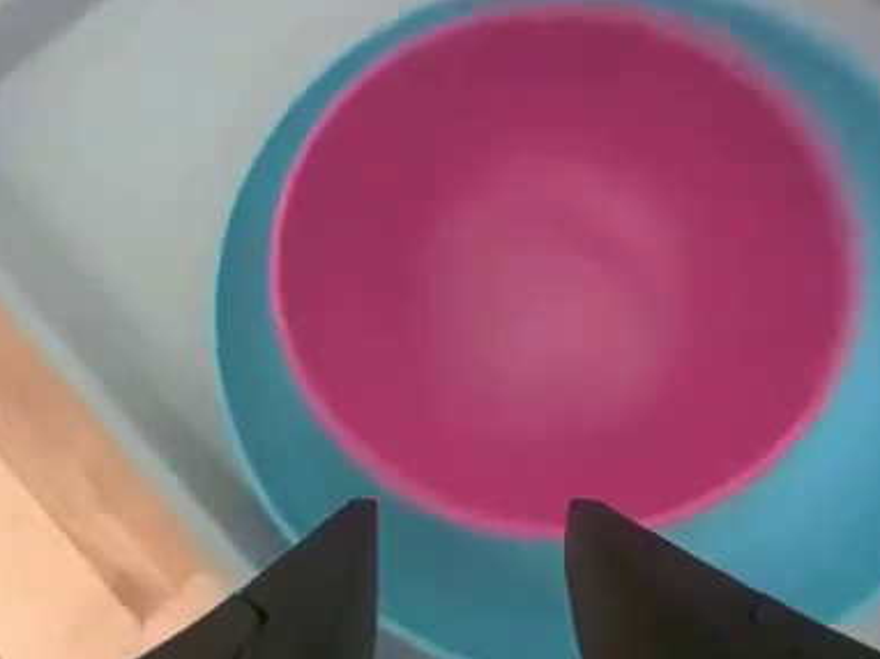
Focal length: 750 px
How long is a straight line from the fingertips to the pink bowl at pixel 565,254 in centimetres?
16
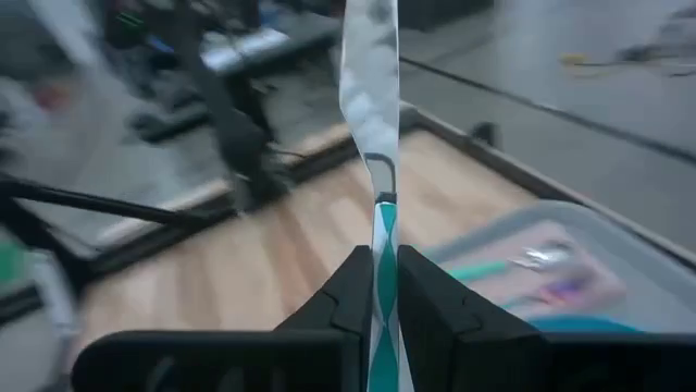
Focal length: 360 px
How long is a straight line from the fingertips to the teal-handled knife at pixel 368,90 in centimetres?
5
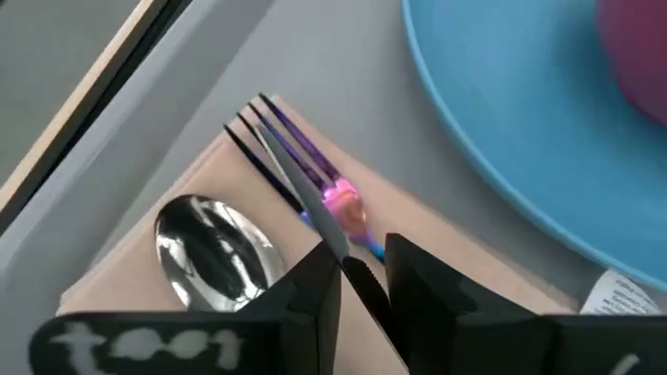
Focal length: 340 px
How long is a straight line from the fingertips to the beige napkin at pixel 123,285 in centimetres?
10
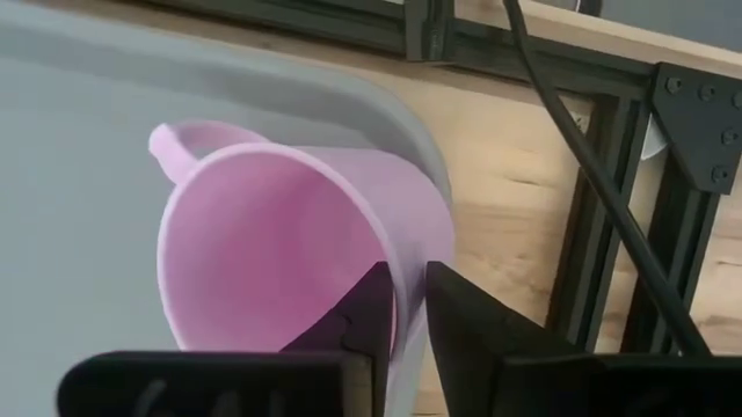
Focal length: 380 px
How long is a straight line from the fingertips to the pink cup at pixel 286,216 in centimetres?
7
